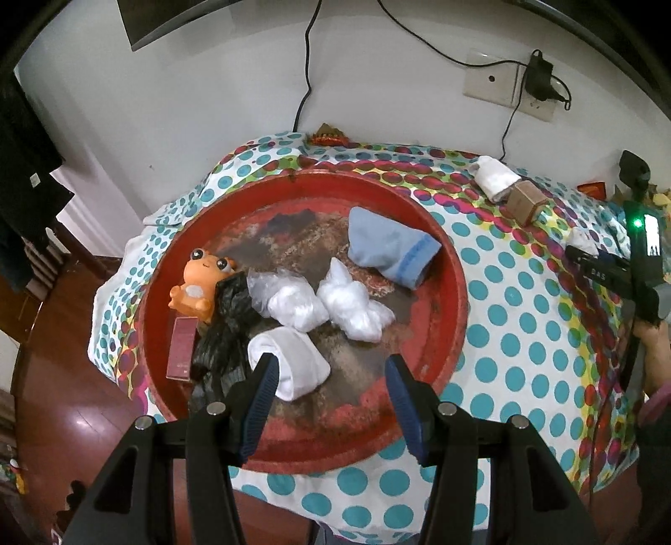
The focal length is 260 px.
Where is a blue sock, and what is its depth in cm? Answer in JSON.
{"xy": [392, 247], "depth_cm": 22.5}
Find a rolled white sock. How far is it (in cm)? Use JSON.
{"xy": [294, 363], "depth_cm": 17.7}
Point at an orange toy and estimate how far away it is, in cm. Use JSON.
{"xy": [195, 285], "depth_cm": 22.4}
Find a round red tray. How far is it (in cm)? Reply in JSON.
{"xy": [455, 268], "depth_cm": 20.6}
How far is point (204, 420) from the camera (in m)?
0.066
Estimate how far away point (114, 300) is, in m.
0.419
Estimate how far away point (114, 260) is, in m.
1.086
